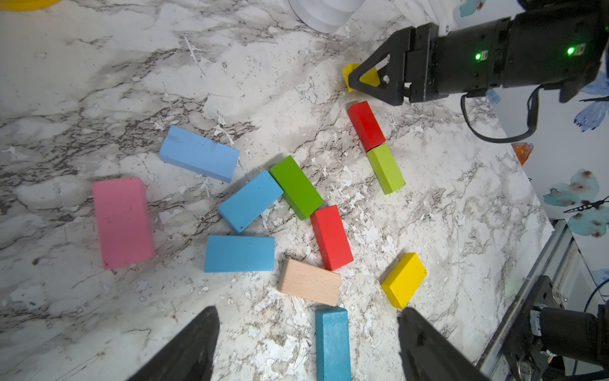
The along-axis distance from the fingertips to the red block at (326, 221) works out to 0.128m.
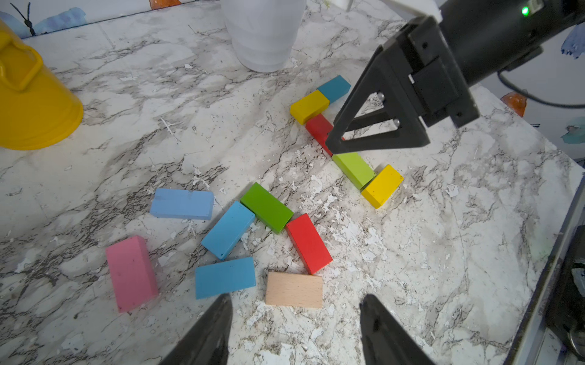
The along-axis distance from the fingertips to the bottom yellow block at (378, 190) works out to 0.185m.
